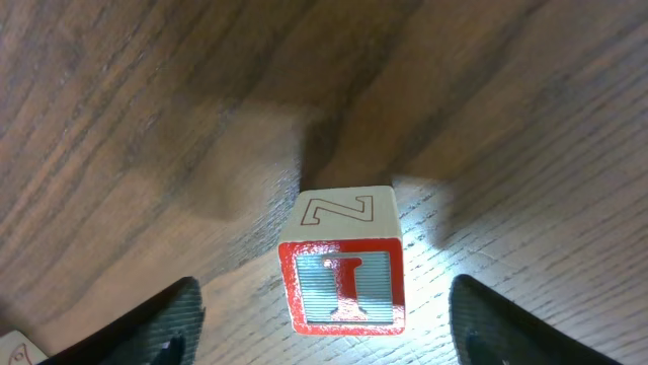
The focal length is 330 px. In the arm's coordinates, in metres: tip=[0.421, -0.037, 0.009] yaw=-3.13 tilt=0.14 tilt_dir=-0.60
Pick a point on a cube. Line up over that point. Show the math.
Cube: at (340, 239)
Spot straight below the gripper: (320, 301)
Error right in the image ≈ 0.006 m
Error up in the image ≈ 0.027 m
Image right, in the arm's axes = (cos(yaw), sin(yaw)) = (cos(-3.13), sin(-3.13)) = (-1.000, -0.012)
Image up, in the arm's axes = (-sin(yaw), cos(yaw)) = (0.012, -1.000)
Move = error right × image right + error up × image up = 0.006 × (-1.000, -0.012) + 0.027 × (0.012, -1.000) = (-0.006, -0.027) m
New position = tip + move = (0.421, -0.037) + (-0.006, -0.027) = (0.415, -0.064) m
Length of the move = √((-0.006)² + (-0.027)²) = 0.028 m
Lined up before the move (within 0.02 m)? 0.028 ≥ 0.02, so no
